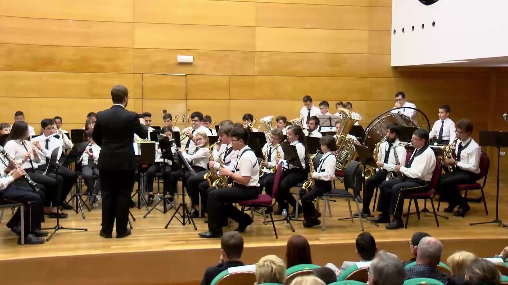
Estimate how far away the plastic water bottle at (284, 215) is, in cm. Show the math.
Opposite edges: (284, 208), (285, 225)
Real span ≈ 21.9 cm
Apparent span = √((285 - 284)² + (225 - 208)²) = 17 px
Focal length ≈ 500 px
Distance = focal length × real span / apparent span = 500 × 21.9 / 17 = 644.1 cm
